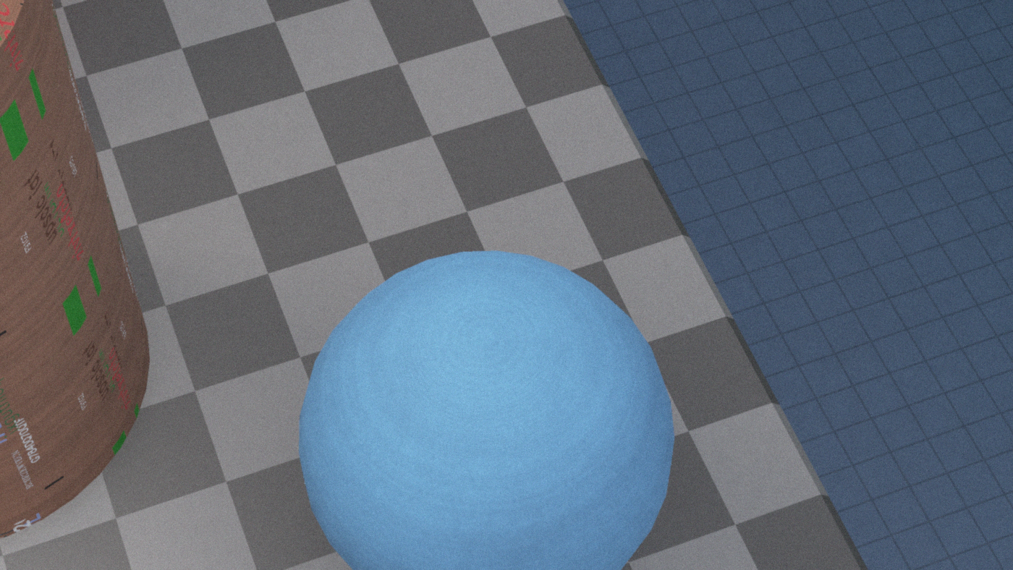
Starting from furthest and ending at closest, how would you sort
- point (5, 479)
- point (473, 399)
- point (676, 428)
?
point (676, 428)
point (5, 479)
point (473, 399)

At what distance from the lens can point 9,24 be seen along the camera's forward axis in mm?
295

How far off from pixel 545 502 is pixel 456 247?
0.348ft

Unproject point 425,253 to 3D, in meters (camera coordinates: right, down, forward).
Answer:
(-0.017, -0.007, 0.419)

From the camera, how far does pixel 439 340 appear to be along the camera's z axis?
0.329 metres

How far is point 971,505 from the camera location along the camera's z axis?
111.5cm

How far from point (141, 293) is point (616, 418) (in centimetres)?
12.7

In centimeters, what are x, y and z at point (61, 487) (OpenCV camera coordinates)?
(-8.4, 3.8, 37.5)

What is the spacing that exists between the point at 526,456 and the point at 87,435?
95 mm

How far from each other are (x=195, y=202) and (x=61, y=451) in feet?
0.258

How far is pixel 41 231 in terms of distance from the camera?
1.067 ft

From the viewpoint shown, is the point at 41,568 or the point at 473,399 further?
the point at 41,568

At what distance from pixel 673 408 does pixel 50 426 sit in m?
0.122

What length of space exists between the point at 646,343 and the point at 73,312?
0.329ft

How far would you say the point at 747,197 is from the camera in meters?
1.237

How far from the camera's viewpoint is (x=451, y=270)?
34.2 cm

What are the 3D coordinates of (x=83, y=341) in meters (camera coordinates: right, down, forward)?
(-0.075, 0.010, 0.354)

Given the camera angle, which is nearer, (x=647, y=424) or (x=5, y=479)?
(x=647, y=424)

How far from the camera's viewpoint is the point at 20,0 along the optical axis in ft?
0.978

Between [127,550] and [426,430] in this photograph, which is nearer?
[426,430]

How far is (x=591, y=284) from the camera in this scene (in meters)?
0.351

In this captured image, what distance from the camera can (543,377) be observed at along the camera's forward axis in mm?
326

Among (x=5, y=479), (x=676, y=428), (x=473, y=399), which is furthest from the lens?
(x=676, y=428)
